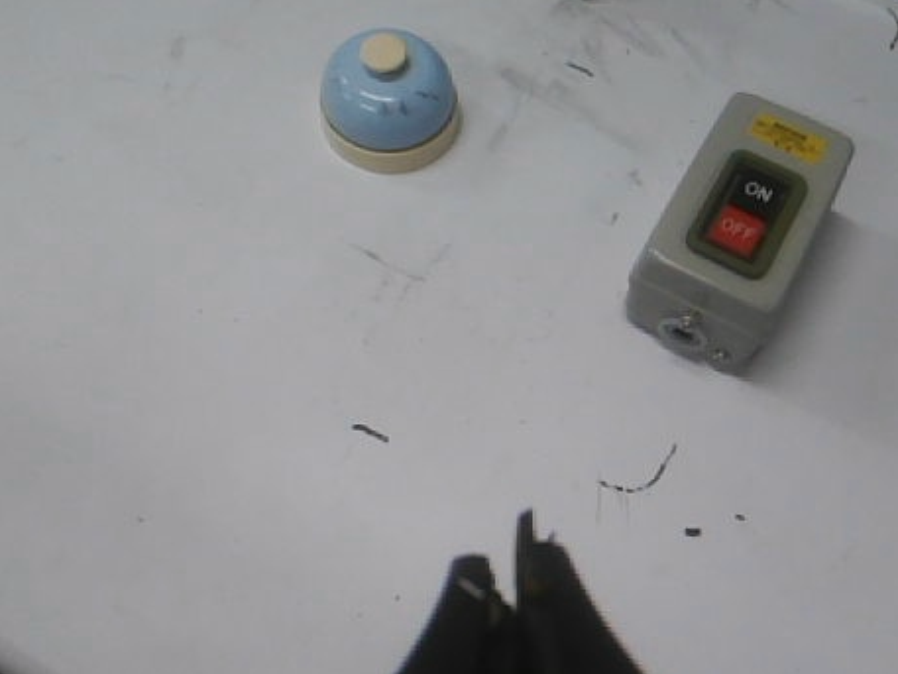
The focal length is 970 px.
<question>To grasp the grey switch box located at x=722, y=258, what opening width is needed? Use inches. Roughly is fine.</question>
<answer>~2 inches</answer>
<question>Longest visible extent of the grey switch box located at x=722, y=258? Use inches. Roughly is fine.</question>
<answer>~4 inches</answer>
